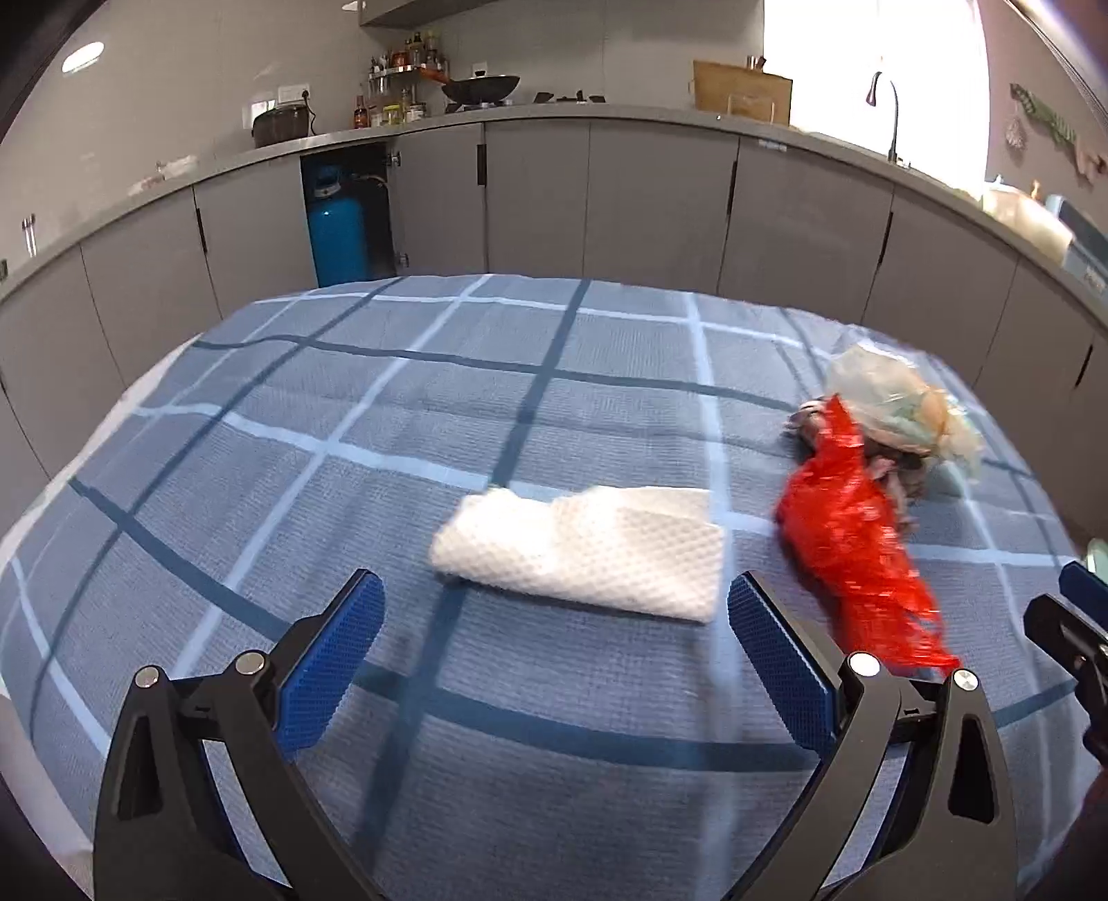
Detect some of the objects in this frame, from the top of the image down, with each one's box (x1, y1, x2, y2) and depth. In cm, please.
blue gas cylinder: [308, 166, 371, 287]; 131.6 cm
clear plastic bag: [825, 340, 983, 476]; 16.2 cm
red plastic bag: [777, 396, 960, 674]; 14.1 cm
white cloth: [430, 487, 724, 622]; 15.3 cm

